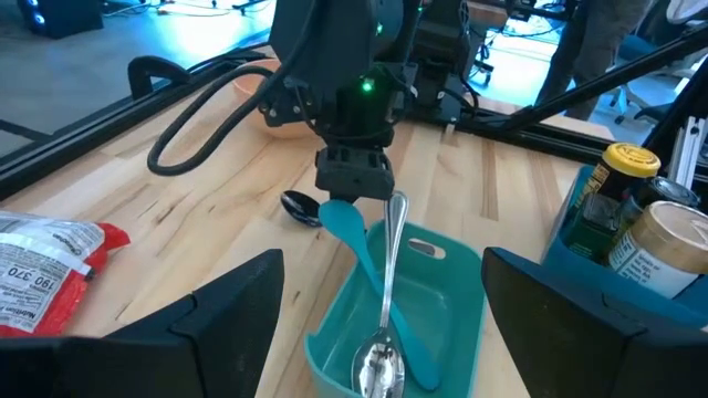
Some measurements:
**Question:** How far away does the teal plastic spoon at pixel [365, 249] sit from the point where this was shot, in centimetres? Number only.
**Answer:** 30.1

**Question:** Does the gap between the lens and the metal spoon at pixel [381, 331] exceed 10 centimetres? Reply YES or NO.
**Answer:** YES

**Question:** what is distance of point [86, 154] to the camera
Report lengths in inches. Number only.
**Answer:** 16.6

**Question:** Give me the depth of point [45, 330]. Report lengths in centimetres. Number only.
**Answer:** 24.2

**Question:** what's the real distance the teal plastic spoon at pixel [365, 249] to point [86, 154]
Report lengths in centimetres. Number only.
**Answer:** 36.3

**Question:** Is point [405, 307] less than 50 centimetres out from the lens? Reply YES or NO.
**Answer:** YES

